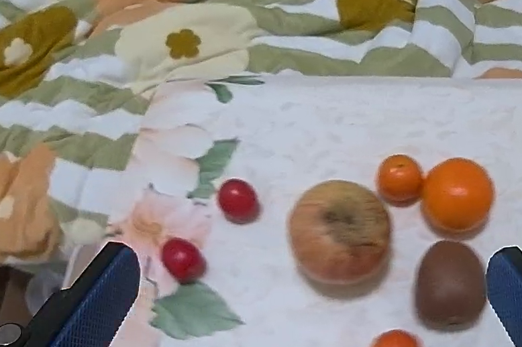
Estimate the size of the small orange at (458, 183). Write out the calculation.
True size ≈ 5.6 cm
Edges: (458, 157), (458, 232)
Size in pixels = 232 - 157 = 75 px
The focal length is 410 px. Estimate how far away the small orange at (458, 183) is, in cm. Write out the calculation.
Depth = focal length × true size / size in pixels = 410 × 5.6 / 75 = 30.6 cm
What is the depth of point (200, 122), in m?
0.390
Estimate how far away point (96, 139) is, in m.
0.627
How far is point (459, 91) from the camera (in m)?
0.403
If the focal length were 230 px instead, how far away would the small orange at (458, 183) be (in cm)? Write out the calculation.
Depth = focal length × true size / size in pixels = 230 × 5.6 / 75 = 17.2 cm
